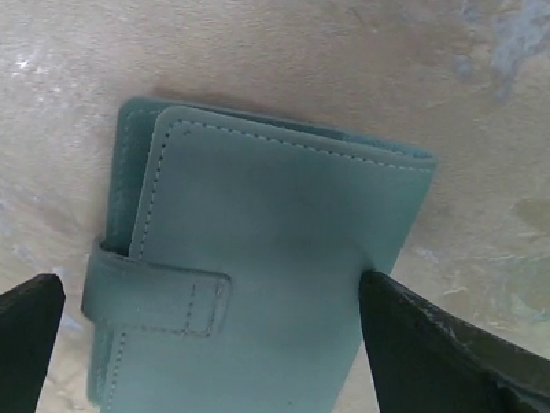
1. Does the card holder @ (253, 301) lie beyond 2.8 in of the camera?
Yes.
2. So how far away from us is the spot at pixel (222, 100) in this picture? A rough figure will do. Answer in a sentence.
The camera is 6 in from the spot at pixel (222, 100).
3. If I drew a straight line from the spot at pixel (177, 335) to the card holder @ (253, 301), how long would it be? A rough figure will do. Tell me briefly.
About 1 in apart.
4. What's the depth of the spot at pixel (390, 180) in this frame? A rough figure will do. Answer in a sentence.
It's about 5 in away.
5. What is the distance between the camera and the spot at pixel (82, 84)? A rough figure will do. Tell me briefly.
5 in or so.
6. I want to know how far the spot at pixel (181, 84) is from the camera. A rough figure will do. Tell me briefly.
About 5 in from the camera.
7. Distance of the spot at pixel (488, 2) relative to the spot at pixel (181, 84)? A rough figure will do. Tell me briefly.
Roughly 3 in in a straight line.
